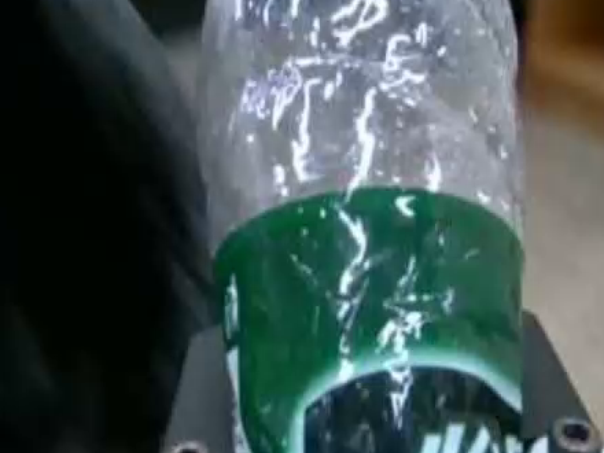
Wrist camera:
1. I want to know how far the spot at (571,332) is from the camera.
Approx. 683 mm.
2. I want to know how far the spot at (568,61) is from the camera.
Approx. 1065 mm.
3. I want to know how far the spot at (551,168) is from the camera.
Approx. 919 mm.
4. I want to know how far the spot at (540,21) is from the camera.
Approx. 1093 mm.
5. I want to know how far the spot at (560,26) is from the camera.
Approx. 1123 mm.
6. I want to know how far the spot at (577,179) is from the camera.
Approx. 902 mm.
